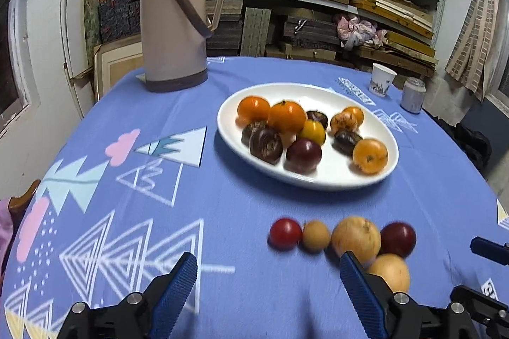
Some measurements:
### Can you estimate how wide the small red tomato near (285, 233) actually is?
2.7 cm

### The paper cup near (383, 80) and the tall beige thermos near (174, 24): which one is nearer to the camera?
The tall beige thermos

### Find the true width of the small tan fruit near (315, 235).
2.4 cm

